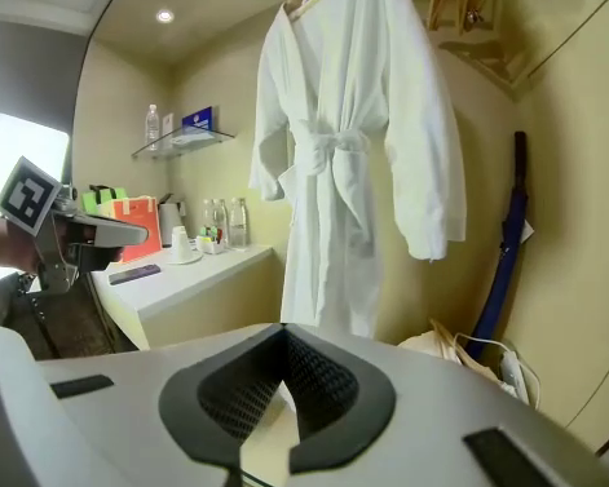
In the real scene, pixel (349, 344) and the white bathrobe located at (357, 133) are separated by 33 centimetres, point to point.
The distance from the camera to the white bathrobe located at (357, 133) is 30 centimetres.
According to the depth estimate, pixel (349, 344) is 9 centimetres from the camera.
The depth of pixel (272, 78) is 47 centimetres.
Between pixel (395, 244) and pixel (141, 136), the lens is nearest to pixel (395, 244).
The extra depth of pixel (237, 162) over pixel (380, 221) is 16 centimetres.
